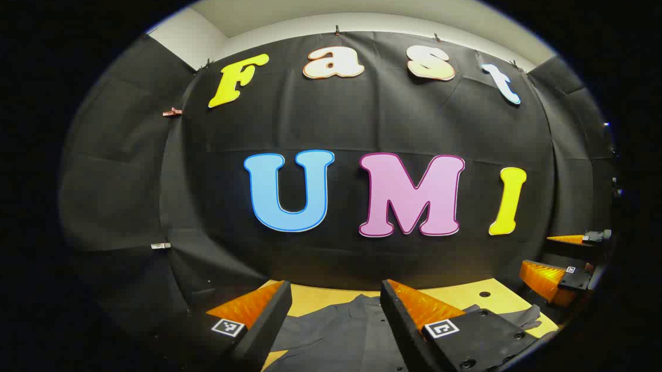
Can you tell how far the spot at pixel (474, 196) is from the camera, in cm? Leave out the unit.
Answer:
49.2
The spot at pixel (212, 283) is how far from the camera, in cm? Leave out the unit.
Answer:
65.3
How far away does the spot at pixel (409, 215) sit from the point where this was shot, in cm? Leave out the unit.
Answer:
54.7
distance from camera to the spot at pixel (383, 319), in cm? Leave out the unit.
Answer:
46.1
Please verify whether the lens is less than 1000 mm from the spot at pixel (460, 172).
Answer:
yes
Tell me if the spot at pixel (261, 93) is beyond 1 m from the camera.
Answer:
no
